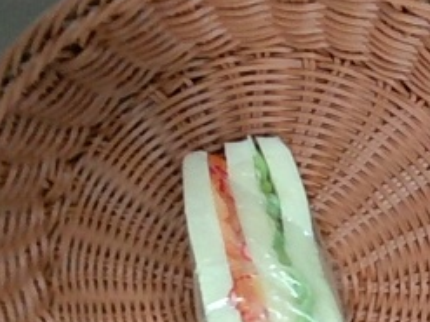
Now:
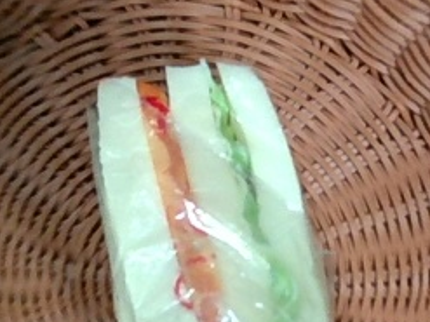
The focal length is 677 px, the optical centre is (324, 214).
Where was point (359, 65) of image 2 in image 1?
[417, 99]
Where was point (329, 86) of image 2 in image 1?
[393, 119]
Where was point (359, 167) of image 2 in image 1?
[421, 185]
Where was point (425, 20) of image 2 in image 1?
out of view
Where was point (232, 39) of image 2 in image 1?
[310, 86]
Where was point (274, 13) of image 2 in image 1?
[343, 61]
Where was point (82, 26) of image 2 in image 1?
[188, 84]
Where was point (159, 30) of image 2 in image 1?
[250, 83]
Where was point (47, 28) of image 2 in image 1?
[160, 87]
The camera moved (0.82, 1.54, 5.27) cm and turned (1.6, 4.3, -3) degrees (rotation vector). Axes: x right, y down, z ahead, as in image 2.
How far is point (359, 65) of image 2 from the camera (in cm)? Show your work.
Match in image 1: (417, 99)
Lens distortion: small
Without the rotation = (417, 99) rotated by (-1.6, -4.3, 3) degrees = (371, 123)
Parallax in y = 123 - 65 = 58 px
Pixels from centre = 123 - 214 = -91 px
Depth = (focal length · move down - pixels from centre · move ahead) / parallax = (677 · 1.54 - (-91) · 5.27) / 58 = (1042.58 - (-479.57)) / 58 = 1522.15 / 58 = 26.2 cm
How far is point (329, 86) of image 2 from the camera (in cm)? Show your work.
Match in image 1: (393, 119)
Lens distortion: small
Without the rotation = (393, 119) rotated by (-1.6, -4.3, 3) degrees = (346, 141)
Parallax in y = 141 - 86 = 55 px
Pixels from centre = 141 - 214 = -73 px
Depth = (focal length · move down - pixels from centre · move ahead) / parallax = (677 · 1.54 - (-73) · 5.27) / 55 = (1042.58 - (-384.71)) / 55 = 1427.29 / 55 = 26.0 cm
